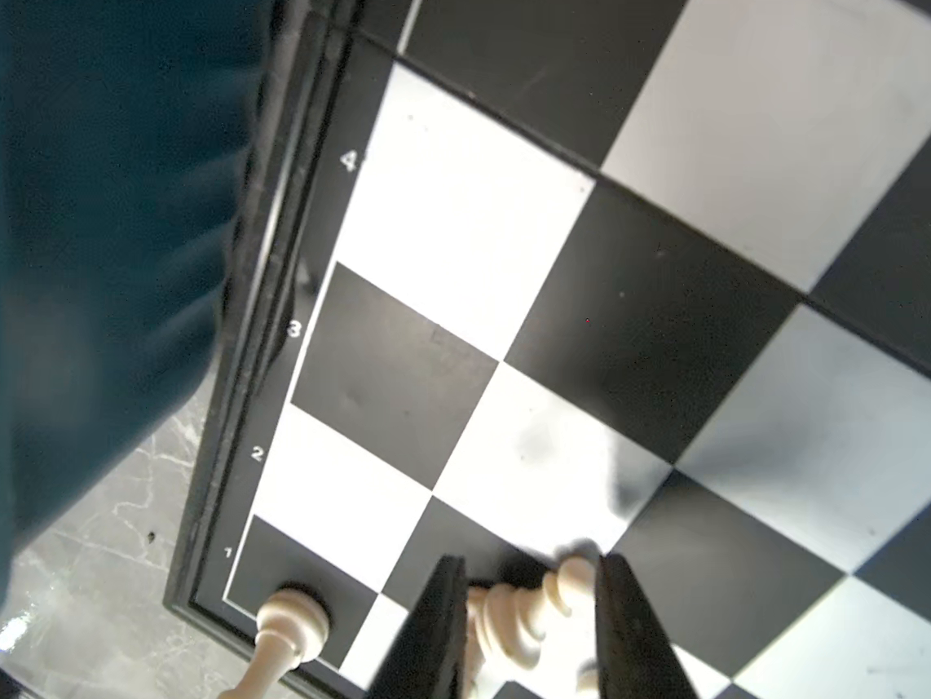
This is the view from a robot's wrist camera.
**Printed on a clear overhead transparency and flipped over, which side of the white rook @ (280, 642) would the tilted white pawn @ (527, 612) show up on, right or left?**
Left.

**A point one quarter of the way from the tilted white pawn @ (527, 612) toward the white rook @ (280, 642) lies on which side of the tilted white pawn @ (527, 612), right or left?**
Left.

